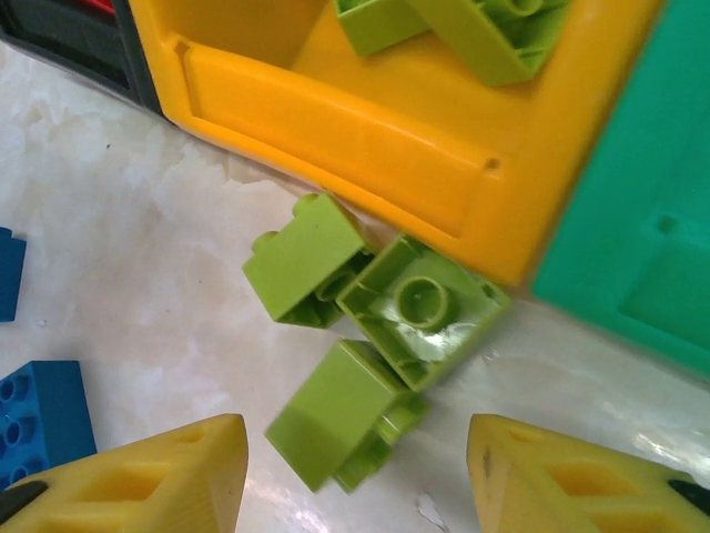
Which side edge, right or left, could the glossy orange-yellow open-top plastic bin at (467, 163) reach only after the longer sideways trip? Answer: left
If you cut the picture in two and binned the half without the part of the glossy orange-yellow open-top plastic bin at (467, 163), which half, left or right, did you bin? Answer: left
